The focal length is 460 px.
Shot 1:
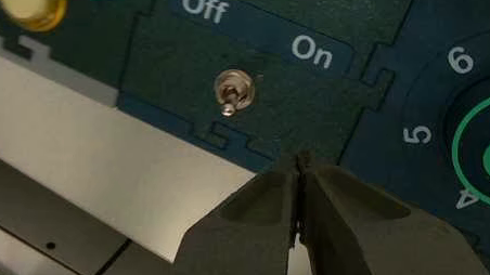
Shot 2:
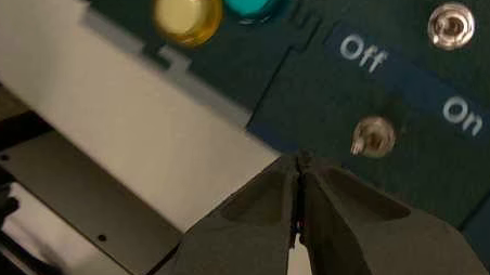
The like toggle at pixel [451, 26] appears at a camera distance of 17 cm.
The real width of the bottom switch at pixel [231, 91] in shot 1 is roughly 2 cm.
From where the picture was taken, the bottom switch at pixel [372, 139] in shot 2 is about 19 cm away.
